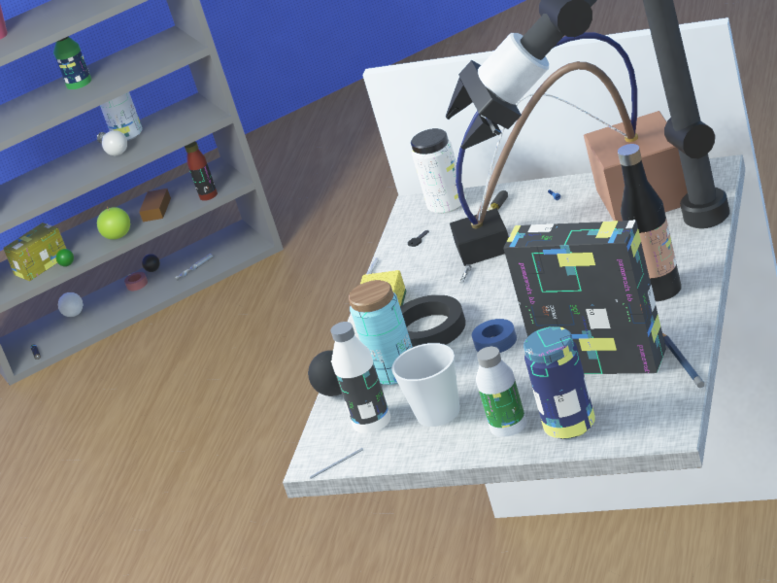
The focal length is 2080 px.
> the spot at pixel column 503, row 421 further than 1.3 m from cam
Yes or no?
yes
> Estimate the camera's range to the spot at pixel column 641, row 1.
5.46 m
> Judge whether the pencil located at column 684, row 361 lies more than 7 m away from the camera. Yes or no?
no
